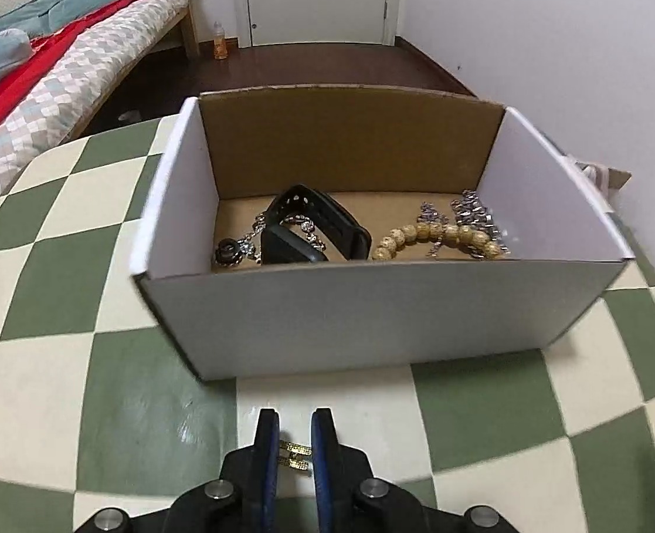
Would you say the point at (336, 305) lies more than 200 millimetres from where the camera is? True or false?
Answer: False.
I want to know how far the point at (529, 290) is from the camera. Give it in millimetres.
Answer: 117 millimetres.
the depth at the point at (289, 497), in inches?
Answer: 4.5 inches.
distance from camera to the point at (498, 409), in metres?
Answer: 0.142 metres.
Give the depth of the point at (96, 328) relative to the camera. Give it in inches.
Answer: 6.1 inches.
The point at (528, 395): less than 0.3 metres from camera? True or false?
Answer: True.
